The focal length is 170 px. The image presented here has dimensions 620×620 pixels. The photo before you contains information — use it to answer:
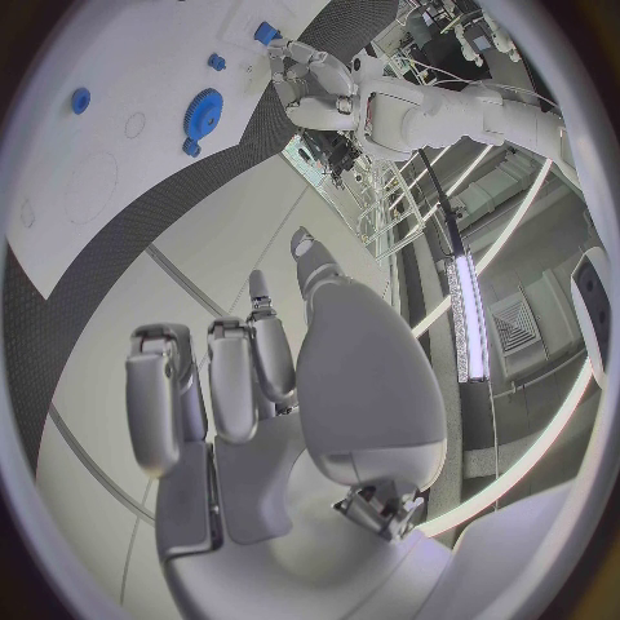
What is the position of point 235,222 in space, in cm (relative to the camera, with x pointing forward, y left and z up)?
(93.6, 40.2, 40.8)

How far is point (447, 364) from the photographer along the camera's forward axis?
1487 mm

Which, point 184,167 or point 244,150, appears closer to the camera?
point 184,167

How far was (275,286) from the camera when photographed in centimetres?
105.1

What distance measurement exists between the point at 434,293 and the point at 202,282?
8.069 ft

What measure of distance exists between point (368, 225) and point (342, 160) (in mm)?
1214

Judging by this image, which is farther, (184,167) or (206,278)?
(206,278)

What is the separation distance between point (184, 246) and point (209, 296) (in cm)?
29.5

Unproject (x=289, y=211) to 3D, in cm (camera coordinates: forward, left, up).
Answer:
(100.6, 8.5, 48.2)

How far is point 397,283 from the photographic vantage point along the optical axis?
2157 mm

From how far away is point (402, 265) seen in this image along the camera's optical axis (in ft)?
7.782

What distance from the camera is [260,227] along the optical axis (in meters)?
0.981

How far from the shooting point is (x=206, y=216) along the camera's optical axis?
87.7 cm

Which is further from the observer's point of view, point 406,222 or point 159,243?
point 406,222

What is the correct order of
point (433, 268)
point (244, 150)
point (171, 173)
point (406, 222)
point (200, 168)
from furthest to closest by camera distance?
1. point (406, 222)
2. point (433, 268)
3. point (244, 150)
4. point (200, 168)
5. point (171, 173)

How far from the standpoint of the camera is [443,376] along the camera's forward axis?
1.486 meters

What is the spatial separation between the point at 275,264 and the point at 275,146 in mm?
569

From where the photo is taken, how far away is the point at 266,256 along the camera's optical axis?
1.011 m

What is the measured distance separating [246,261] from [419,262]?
238.2cm

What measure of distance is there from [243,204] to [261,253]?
266 millimetres

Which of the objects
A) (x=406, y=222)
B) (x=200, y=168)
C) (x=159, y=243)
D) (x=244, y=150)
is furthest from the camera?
(x=406, y=222)

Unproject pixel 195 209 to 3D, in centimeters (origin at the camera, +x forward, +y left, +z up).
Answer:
(84.0, 63.2, 46.4)

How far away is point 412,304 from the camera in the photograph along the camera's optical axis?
2095mm
